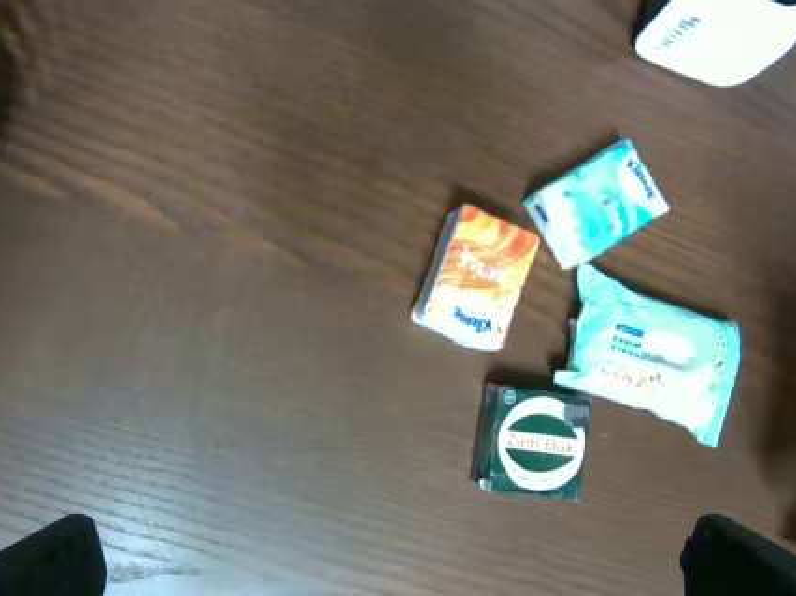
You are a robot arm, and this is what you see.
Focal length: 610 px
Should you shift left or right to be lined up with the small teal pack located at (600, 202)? The small teal pack located at (600, 202)? right.
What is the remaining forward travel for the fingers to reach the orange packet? Estimated 0.266 meters.
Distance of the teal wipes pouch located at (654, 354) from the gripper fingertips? I'd put it at 0.320 meters.
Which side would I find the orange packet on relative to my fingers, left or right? That's right.
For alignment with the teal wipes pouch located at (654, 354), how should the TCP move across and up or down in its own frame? The gripper should go 0.163 meters right and 0.100 meters down.
